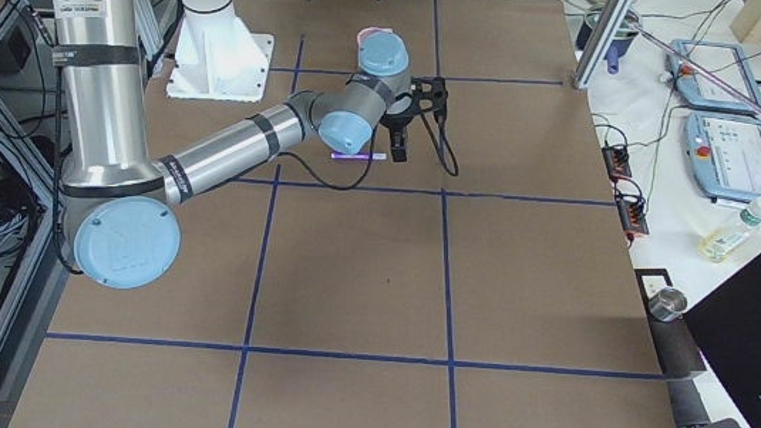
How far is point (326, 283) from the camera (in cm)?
110.1
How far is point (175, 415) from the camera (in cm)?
95.3
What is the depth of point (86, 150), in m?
0.609
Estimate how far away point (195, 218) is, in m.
1.195
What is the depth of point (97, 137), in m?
0.603
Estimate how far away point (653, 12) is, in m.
1.818
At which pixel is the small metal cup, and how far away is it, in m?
(667, 305), 1.086 m
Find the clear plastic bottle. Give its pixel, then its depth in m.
(719, 243), 1.208 m
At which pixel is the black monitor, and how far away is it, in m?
(747, 332), 0.858 m
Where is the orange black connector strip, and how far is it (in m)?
(633, 211), 1.281 m
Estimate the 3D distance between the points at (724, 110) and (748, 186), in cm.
29.3
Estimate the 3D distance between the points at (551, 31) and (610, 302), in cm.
87.9
